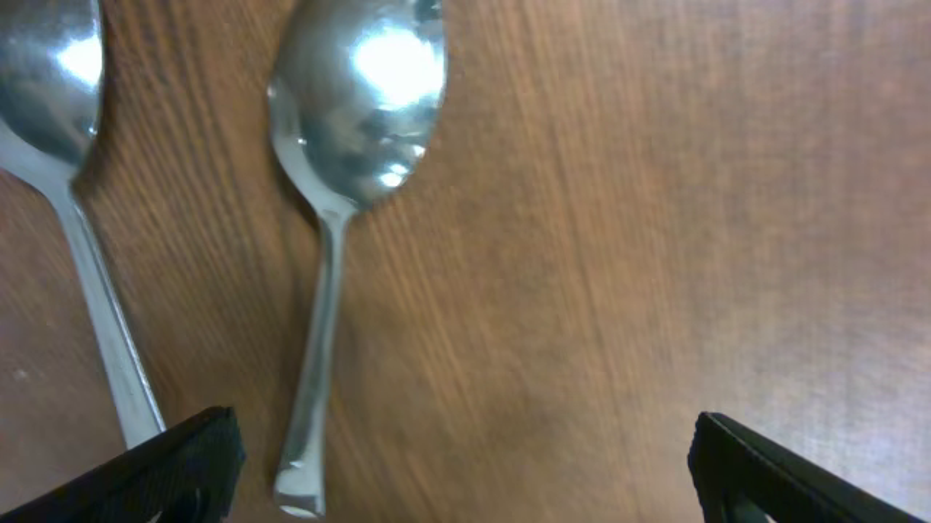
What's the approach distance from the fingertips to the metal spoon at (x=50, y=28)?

Around 64mm.

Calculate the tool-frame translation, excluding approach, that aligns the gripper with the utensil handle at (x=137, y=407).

115mm left, then 45mm down.

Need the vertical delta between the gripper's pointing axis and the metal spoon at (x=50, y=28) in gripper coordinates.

75mm up.

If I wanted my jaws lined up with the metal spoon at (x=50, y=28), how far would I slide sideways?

108mm left.

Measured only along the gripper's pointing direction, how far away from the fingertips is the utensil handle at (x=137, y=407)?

Around 56mm.

